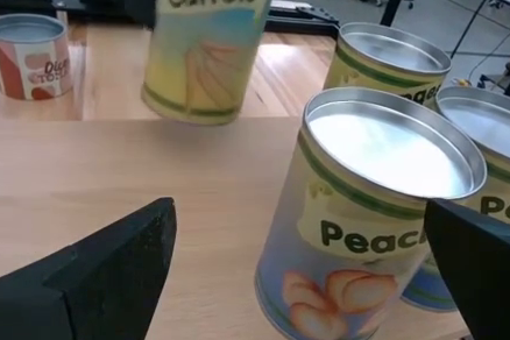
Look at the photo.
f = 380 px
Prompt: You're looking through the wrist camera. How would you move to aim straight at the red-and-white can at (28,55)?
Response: 8.7 inches to the left / 0.6 inches up.

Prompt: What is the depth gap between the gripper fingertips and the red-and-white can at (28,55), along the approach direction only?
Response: 9.1 inches.

